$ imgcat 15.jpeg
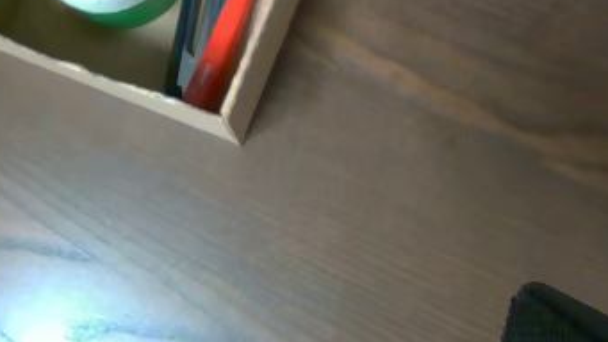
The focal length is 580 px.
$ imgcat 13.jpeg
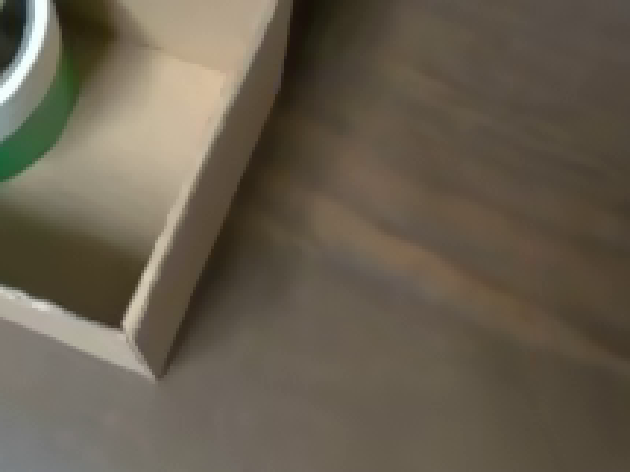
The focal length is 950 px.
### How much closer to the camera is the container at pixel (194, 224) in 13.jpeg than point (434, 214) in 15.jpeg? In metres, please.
0.064

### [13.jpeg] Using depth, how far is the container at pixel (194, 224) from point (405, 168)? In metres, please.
0.118

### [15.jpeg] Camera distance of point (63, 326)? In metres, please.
0.361

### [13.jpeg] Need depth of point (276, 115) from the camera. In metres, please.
0.403

